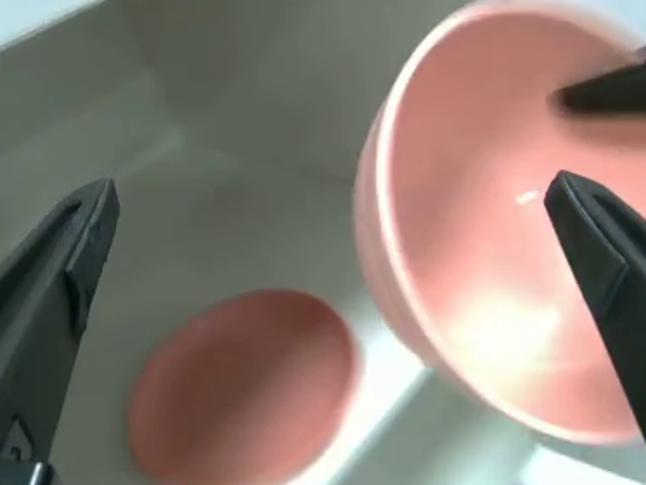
Operator: Looking at this photo, what's the depth of the spot at pixel (x=265, y=404)? Report lengths in meters. Roughly is fine.
Robot: 0.39 m
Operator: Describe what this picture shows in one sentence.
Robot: A close-up view between dark gripper fingers shows a pink bowl tilted up on the right and a smaller pink dish lying on a grey surface.
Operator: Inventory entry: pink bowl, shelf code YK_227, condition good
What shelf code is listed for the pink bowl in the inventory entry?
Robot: The shelf code listed for the pink bowl is YK_227.
Operator: Kindly provide the distance between the spot at pixel (x=385, y=366) and the smaller pink dish at (x=246, y=387). Report lengths in meters. Roughly is fine.
Robot: 0.10 m
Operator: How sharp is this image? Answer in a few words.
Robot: Rather blurry, especially the background.
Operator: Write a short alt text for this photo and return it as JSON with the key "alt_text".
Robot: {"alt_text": "Dark gripper fingers near a pink bowl and a smaller pink dish on a grey surface"}
